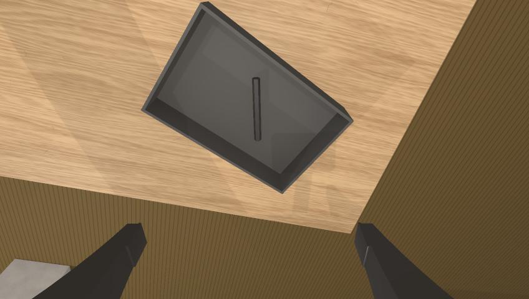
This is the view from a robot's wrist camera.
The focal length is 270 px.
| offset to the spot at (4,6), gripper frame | left by 24.5 centimetres, up by 9.5 centimetres and forward by 19.5 centimetres |
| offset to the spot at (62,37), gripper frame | left by 19.9 centimetres, up by 6.7 centimetres and forward by 19.6 centimetres |
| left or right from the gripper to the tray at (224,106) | left |
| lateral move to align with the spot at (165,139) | left by 11.7 centimetres |
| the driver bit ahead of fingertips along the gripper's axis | 19.0 centimetres |
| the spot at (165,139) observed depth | 33.7 centimetres |
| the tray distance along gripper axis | 19.7 centimetres |
